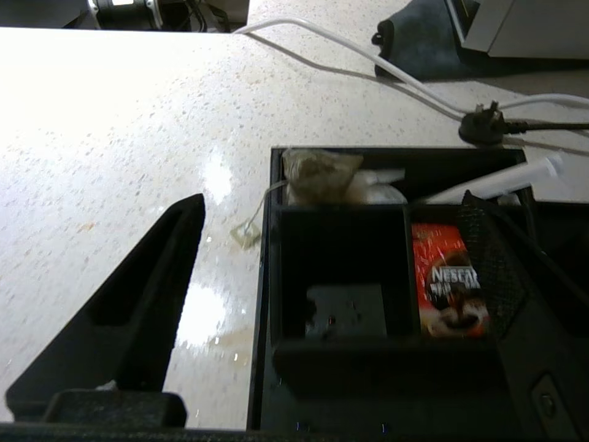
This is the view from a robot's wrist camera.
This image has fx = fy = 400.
(1) Checking: how far is the point at <42, 221> from my camera right now?
A) 18 cm
B) 6 cm
C) 10 cm
D) 32 cm
Solution: D) 32 cm
(2) Which is nearer to the camera, would you say: the point at <216, 191> or the point at <360, 422>?
A) the point at <216, 191>
B) the point at <360, 422>
Solution: B) the point at <360, 422>
(3) the depth at the point at <232, 145>?
A) 73 cm
B) 36 cm
C) 9 cm
D) 18 cm
Solution: B) 36 cm
